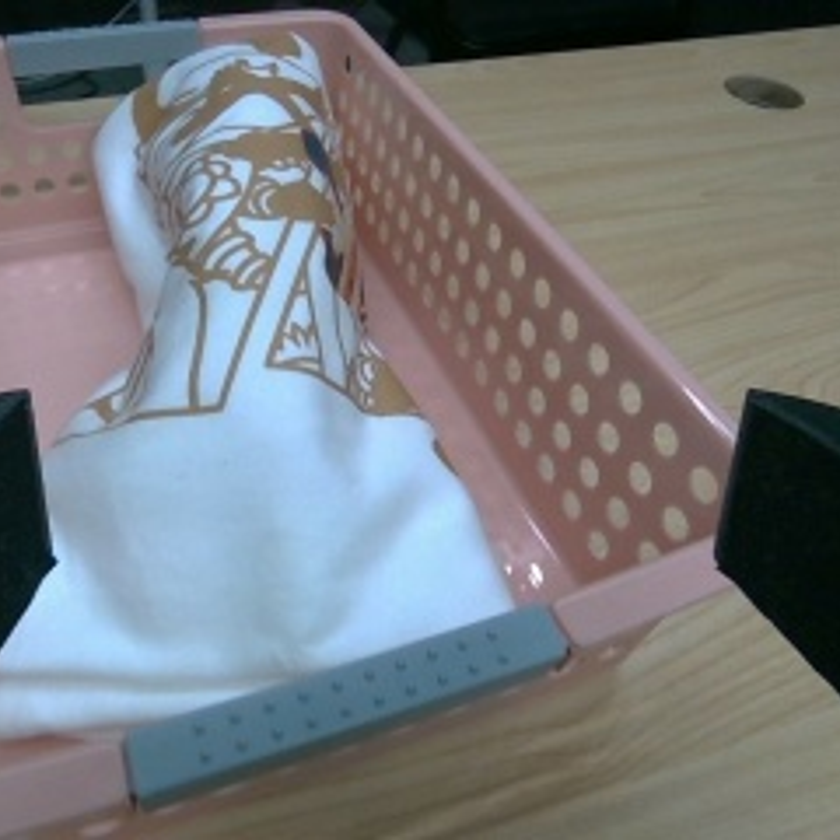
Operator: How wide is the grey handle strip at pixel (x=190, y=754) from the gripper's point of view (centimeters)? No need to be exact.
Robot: 1 centimetre
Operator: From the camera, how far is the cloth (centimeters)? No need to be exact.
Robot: 18 centimetres
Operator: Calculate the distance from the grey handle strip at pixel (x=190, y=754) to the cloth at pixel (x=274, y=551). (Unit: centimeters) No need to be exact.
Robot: 7 centimetres
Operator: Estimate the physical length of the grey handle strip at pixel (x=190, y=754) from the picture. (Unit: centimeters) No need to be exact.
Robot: 8 centimetres
